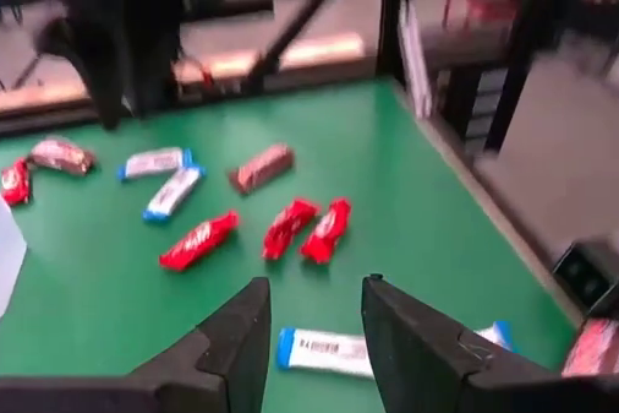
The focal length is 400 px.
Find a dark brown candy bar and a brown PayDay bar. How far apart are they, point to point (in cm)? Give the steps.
Dark brown candy bar: pixel (55, 153), depth ≈ 50.1 cm
Brown PayDay bar: pixel (270, 163), depth ≈ 45.5 cm
Offset in the image plane ≈ 27.6 cm
Depth offset = 50.1 - 45.5 = 4.6 cm
Distance = √(offset in the image plane² + depth offset²) = √(27.6² + 4.6²) = 28.0 cm
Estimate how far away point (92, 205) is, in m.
0.45
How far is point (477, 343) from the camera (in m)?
0.07
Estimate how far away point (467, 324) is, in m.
0.31
